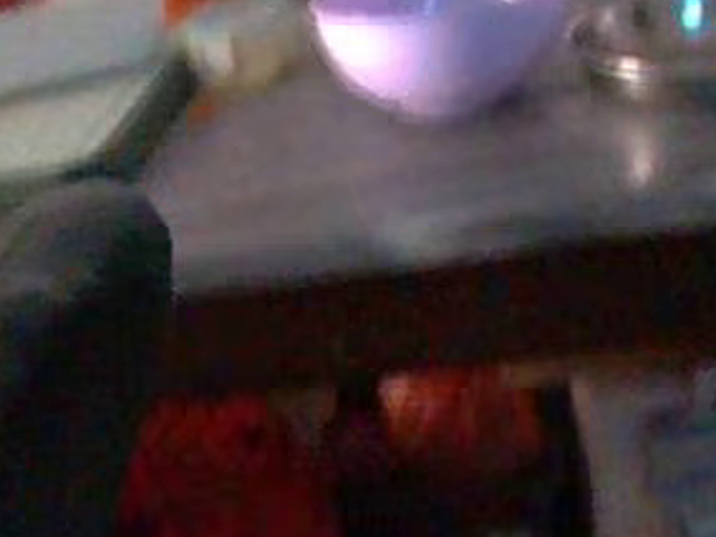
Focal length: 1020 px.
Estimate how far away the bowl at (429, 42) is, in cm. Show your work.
Actual size ≈ 11.8 cm
Opposite edges: (331, 63), (565, 13)
Size in the image = √((565 - 331)² + (63 - 13)²) = 239 px
Depth = focal length · actual size / size in the image = 1020 · 11.8 / 239 = 50.4 cm
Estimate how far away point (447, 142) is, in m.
0.493
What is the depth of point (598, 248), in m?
0.405
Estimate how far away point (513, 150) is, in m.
0.471
